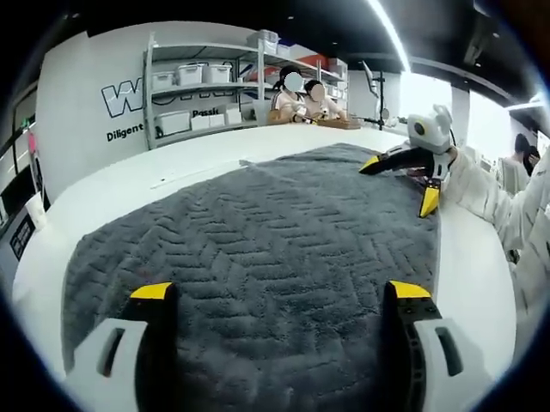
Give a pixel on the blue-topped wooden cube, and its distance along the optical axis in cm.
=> No blue-topped wooden cube visible
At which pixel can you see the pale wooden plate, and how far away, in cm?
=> No pale wooden plate in this image
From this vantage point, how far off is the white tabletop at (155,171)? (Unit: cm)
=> 37.5
